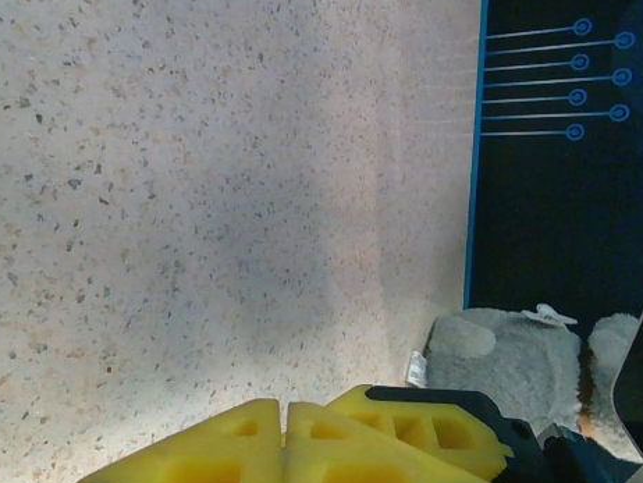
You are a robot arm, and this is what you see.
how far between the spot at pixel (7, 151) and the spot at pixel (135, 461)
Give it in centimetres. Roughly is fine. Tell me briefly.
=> Best guess: 10 cm.
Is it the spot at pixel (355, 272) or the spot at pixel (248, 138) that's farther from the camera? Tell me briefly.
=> That's the spot at pixel (355, 272).
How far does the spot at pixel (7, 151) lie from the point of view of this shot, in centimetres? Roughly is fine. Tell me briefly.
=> Somewhere near 14 cm.
